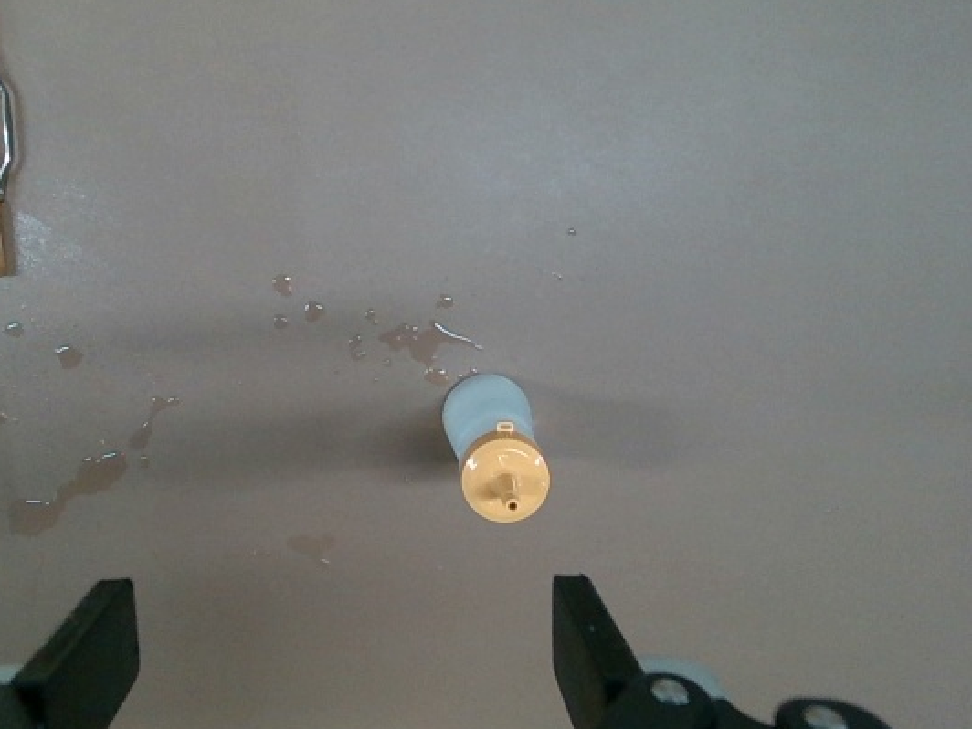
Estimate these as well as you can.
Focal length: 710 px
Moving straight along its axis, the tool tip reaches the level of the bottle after 31.6 cm.
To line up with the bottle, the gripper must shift right.
